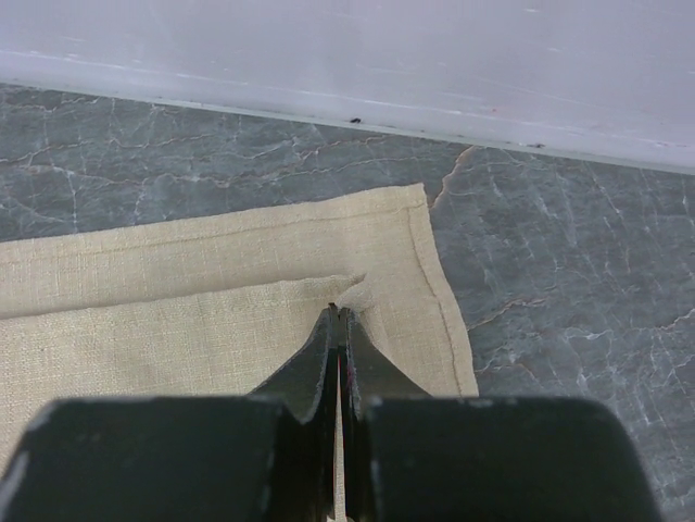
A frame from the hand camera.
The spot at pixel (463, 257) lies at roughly 20.7 cm from the camera.
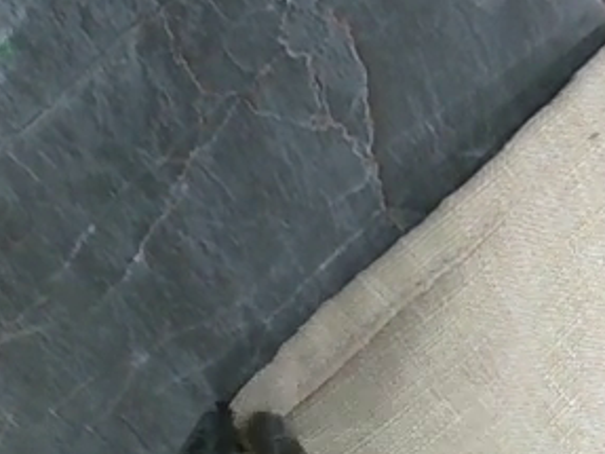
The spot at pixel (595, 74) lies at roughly 16.2 cm from the camera.
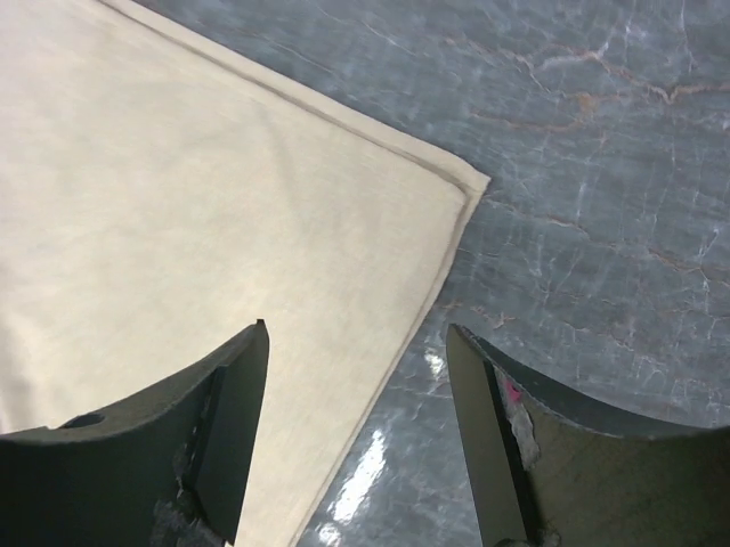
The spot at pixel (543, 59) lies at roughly 25.8 cm from the camera.
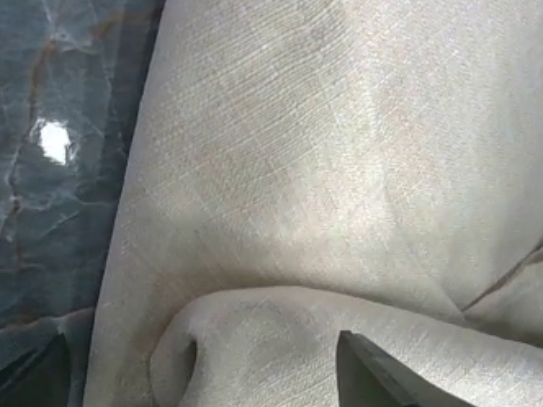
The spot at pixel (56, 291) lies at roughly 14.3 cm from the camera.
